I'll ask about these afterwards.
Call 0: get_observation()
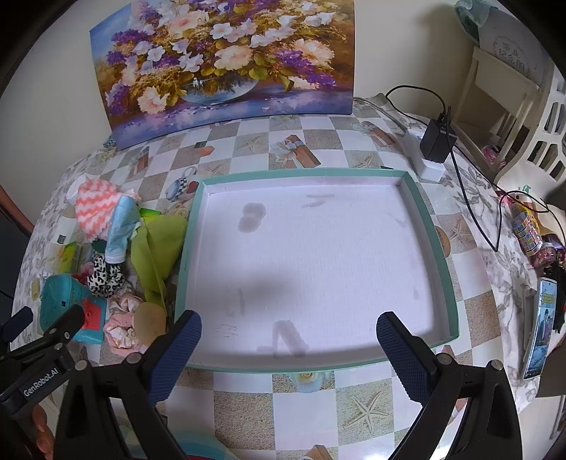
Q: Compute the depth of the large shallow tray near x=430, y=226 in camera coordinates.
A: 23.1 centimetres
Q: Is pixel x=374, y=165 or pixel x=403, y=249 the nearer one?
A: pixel x=403, y=249
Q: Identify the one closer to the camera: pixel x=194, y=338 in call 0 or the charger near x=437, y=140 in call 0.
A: pixel x=194, y=338 in call 0
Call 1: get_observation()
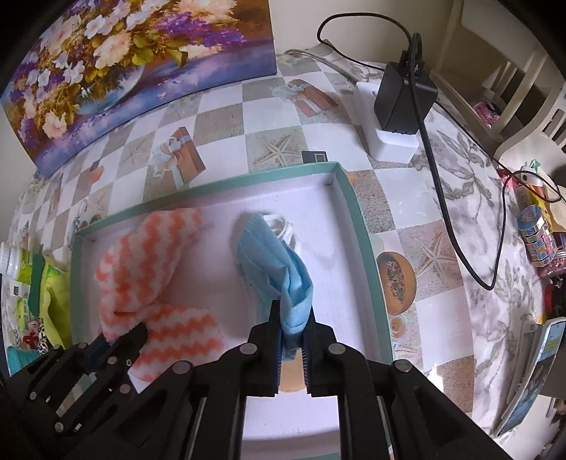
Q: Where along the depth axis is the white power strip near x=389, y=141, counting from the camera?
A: 17.5 centimetres
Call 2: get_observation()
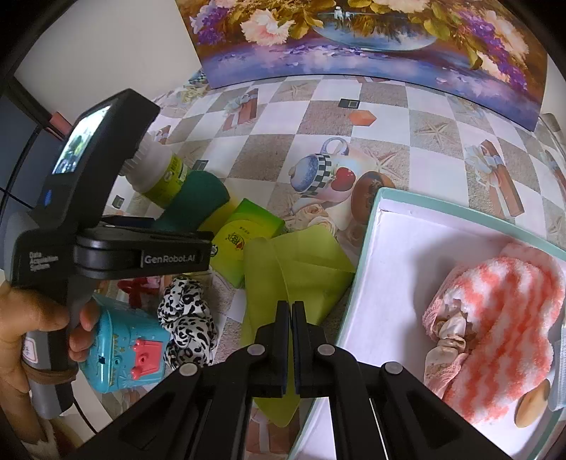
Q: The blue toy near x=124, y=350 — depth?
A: 12.5 centimetres
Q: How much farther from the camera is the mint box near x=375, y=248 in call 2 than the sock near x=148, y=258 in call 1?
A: 3.2 centimetres
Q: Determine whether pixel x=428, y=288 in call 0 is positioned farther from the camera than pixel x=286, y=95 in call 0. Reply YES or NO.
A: NO
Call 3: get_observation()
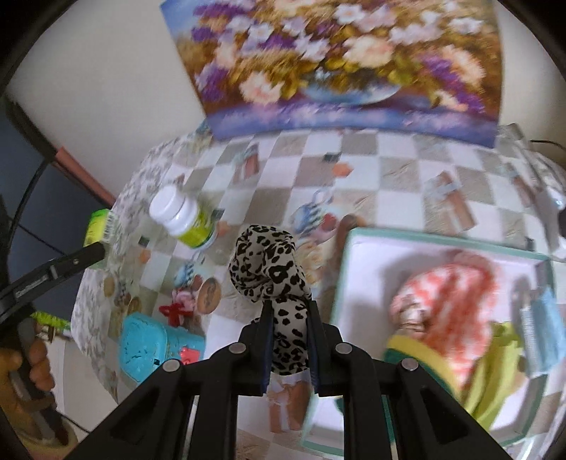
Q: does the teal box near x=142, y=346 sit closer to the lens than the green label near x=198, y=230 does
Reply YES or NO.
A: YES
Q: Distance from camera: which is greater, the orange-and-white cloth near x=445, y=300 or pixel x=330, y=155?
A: pixel x=330, y=155
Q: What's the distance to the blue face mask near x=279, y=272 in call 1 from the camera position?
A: 11.1 centimetres
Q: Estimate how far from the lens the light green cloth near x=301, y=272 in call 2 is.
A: 14.7 centimetres
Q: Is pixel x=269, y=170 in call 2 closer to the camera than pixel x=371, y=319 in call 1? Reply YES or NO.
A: NO
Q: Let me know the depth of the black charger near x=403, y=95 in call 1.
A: 12.6 centimetres
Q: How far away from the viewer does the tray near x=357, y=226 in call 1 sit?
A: 15.4 centimetres
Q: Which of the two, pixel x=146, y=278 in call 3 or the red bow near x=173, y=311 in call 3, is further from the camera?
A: pixel x=146, y=278 in call 3
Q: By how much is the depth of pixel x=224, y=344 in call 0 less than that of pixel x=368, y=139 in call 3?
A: 10.6 centimetres
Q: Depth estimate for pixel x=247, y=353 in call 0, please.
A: 19.9 centimetres
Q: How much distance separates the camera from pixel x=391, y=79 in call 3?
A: 23.4 centimetres
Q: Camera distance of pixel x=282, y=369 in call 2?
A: 7.0 centimetres
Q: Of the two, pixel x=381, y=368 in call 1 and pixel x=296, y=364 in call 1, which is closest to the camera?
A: pixel x=381, y=368 in call 1
